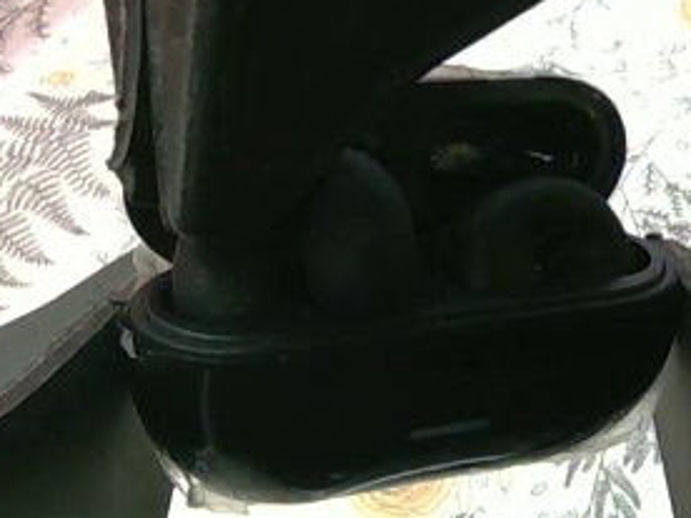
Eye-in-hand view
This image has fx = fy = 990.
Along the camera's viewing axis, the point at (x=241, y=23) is 75 millimeters out.
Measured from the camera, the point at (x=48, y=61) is 506 millimeters away.
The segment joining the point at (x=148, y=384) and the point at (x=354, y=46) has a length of 44 millimeters.
